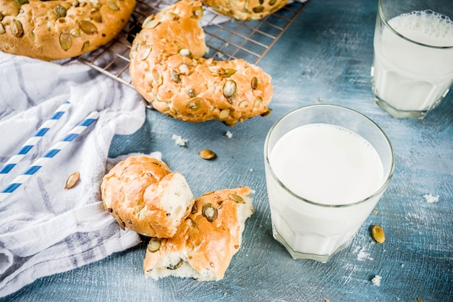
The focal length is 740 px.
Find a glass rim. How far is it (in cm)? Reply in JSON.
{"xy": [309, 201], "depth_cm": 44.7}
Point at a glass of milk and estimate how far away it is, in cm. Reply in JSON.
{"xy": [323, 177], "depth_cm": 47.7}
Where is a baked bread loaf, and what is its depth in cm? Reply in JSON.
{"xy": [202, 238], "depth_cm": 49.4}
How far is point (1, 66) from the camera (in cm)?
57.9
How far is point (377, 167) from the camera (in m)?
0.484
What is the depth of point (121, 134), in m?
0.582
